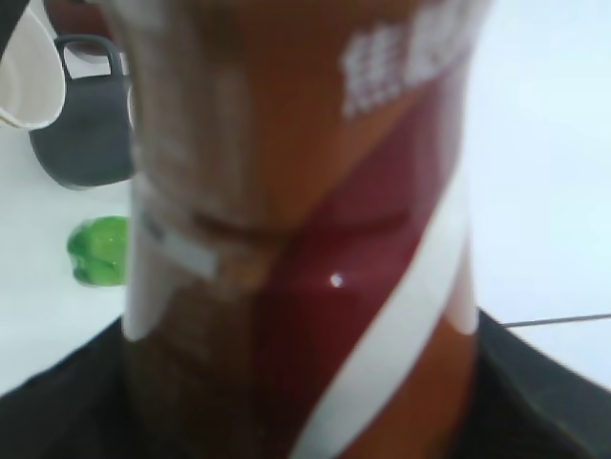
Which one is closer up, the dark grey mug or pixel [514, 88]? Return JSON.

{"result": "dark grey mug"}

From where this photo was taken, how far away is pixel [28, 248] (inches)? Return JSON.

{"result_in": 13.4}

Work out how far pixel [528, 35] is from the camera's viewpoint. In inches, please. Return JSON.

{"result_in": 19.7}

